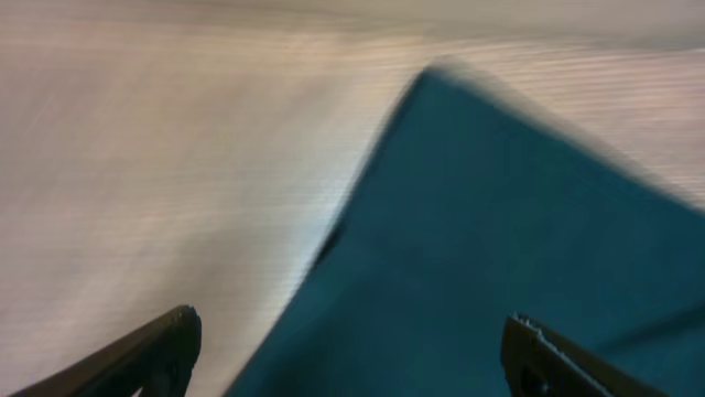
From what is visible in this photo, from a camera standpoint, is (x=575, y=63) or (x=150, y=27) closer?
(x=150, y=27)

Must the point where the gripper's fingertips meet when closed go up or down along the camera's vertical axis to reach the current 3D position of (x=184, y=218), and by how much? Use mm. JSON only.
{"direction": "up", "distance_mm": 21}

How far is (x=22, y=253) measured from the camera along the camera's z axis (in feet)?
0.726

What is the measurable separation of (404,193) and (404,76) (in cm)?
10.5

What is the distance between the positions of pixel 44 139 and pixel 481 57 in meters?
0.349

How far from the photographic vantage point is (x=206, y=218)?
24.4 cm

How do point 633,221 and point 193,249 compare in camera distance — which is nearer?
point 193,249

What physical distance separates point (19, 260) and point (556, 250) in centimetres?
36.7

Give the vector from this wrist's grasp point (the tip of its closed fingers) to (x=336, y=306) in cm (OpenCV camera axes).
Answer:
(-1.0, 3.7, 14.3)

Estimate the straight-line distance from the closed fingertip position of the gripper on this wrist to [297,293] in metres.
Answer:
0.149

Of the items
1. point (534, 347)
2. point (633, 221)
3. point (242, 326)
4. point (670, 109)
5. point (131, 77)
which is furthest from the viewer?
point (670, 109)

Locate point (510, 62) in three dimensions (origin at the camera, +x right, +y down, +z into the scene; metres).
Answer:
(0.143, -0.125, 0.324)

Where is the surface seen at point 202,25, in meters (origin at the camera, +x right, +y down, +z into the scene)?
(-0.122, -0.140, 0.287)

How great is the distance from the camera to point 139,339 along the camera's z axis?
72 mm

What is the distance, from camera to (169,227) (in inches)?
9.38

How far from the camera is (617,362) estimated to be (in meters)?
0.252

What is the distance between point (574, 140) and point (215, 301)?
31.2cm

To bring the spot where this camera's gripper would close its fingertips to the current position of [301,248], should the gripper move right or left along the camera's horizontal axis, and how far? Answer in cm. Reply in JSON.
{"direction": "left", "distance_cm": 3.5}

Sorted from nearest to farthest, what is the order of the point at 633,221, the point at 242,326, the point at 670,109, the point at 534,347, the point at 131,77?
the point at 534,347 → the point at 242,326 → the point at 131,77 → the point at 633,221 → the point at 670,109

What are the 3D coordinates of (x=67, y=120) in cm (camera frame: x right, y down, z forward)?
(-20.3, -5.6, 25.1)

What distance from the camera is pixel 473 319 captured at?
0.247 metres

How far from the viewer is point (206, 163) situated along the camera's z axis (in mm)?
256

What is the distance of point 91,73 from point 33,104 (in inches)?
1.71

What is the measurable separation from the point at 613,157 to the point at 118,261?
1.284 feet

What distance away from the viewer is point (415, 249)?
0.257 m

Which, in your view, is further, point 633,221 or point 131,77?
point 633,221

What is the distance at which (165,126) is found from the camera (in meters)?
0.259
